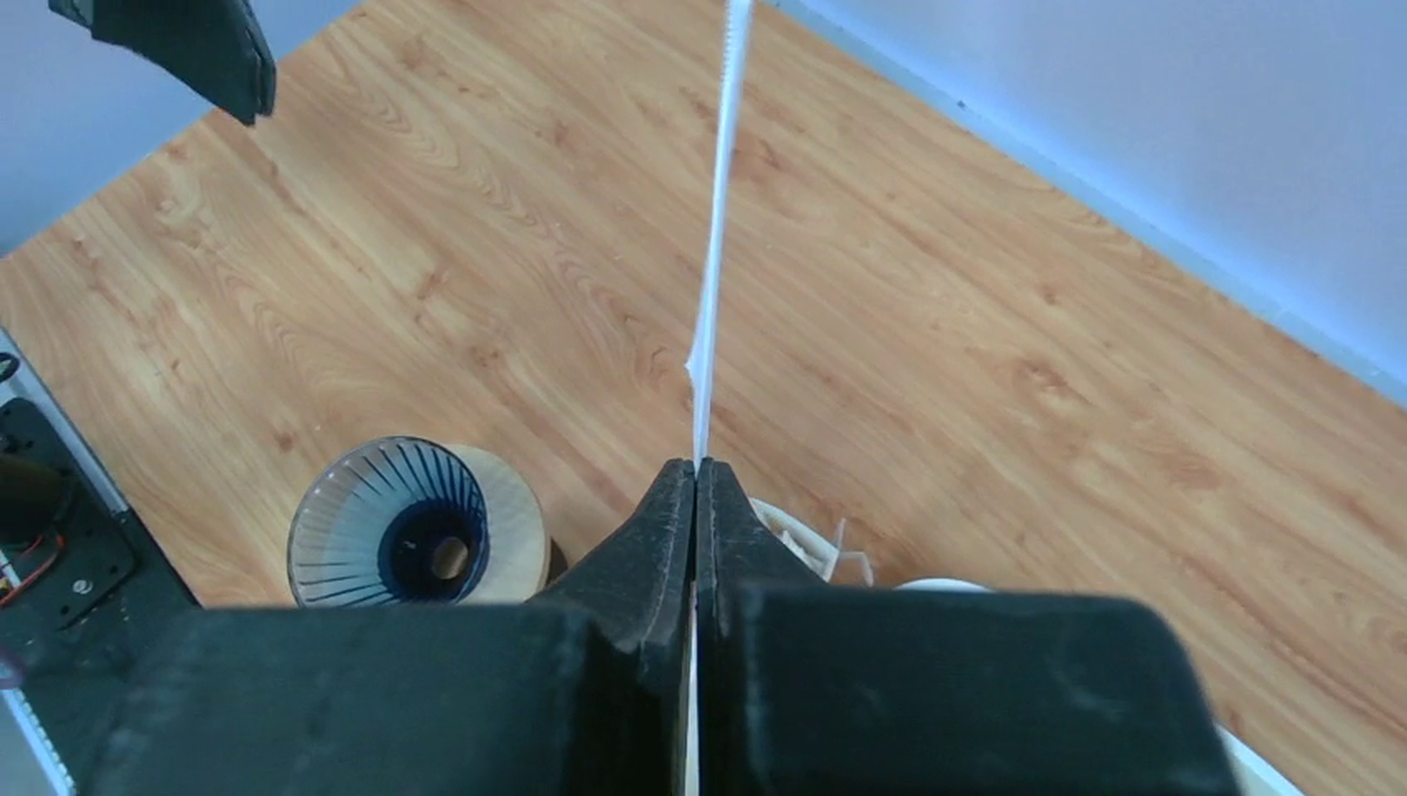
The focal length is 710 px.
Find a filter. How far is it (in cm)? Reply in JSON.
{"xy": [389, 538], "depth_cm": 37.7}
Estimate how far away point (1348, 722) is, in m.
0.442
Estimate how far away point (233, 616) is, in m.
0.034
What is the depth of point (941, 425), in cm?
52.8
